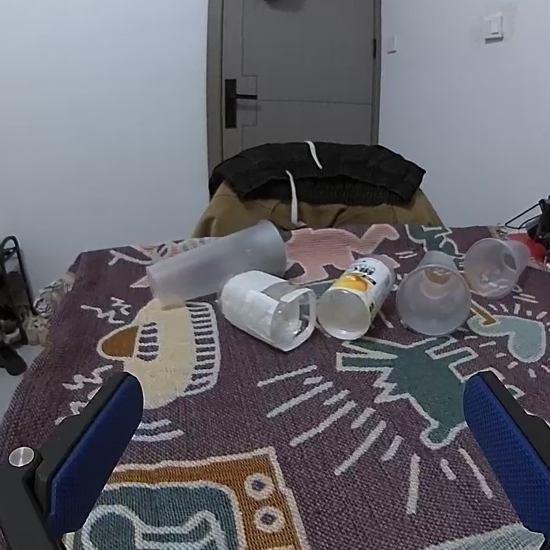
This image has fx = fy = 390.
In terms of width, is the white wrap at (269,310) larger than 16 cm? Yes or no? no
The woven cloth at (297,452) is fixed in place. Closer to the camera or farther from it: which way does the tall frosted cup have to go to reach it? closer
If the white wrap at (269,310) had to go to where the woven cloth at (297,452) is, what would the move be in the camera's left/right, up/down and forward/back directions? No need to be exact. 3 cm to the right, 10 cm down and 11 cm back
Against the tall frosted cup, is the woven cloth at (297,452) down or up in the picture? down
